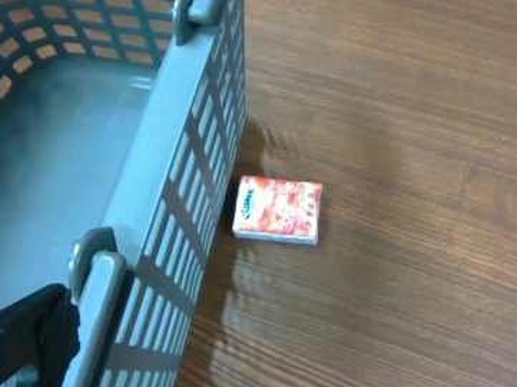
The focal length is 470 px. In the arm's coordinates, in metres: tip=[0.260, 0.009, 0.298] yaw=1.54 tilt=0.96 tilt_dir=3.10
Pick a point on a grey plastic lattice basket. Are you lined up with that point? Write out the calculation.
Grey plastic lattice basket: at (46, 115)
Going straight down, the gripper lands at: (303, 375)
Gap right in the picture ≈ -0.249 m
Gap up in the picture ≈ 0.220 m
Picture right, in the arm's axes = (cos(yaw), sin(yaw)) = (cos(1.54), sin(1.54)) = (0.031, 1.000)
Picture up, in the arm's axes = (-sin(yaw), cos(yaw)) = (-1.000, 0.031)
Move = gap right × picture right + gap up × picture up = -0.249 × (0.031, 1.000) + 0.220 × (-1.000, 0.031) = (-0.228, -0.242) m
New position = tip + move = (0.260, 0.009) + (-0.228, -0.242) = (0.032, -0.233) m
Distance to move = √((-0.228)² + (-0.242)²) = 0.332 m
Lined up (within 0.02 m)? 0.332 ≥ 0.02, so no
